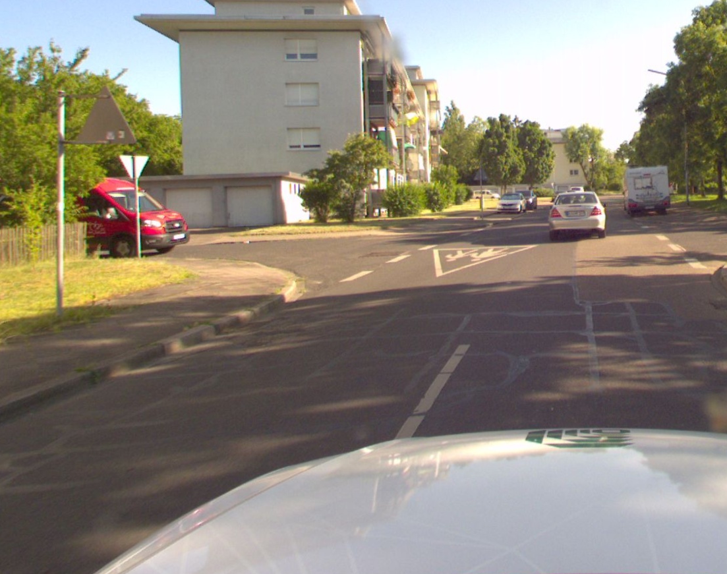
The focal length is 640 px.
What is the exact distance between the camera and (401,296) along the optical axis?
10.4 m

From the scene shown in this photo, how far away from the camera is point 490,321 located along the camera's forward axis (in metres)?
7.69

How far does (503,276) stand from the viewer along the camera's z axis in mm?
11542

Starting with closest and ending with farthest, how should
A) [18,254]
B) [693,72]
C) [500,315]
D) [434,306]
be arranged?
[500,315] < [434,306] < [18,254] < [693,72]

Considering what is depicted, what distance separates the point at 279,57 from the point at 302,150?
5675 millimetres

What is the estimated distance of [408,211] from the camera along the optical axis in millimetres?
38553

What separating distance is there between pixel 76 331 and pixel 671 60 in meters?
31.2

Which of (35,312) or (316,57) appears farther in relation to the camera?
(316,57)

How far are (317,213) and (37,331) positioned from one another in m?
26.6

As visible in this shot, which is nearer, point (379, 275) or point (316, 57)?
point (379, 275)

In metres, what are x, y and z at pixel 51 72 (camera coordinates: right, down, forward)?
(-7.23, -5.30, 18.18)

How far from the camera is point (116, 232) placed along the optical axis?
21.7 m

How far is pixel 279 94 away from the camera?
41227mm

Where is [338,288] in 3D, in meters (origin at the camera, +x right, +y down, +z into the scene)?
(-0.34, 0.00, 12.33)

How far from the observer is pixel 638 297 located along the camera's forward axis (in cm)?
857

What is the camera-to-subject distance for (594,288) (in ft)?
30.9

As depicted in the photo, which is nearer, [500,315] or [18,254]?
[500,315]

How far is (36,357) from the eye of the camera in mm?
8182

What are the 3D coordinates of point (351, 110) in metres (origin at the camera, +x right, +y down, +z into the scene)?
(-0.65, -10.84, 41.12)

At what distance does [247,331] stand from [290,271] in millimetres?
7018

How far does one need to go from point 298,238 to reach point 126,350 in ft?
63.9

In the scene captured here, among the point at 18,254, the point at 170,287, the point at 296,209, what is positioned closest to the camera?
the point at 170,287

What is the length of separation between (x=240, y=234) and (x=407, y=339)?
2334cm
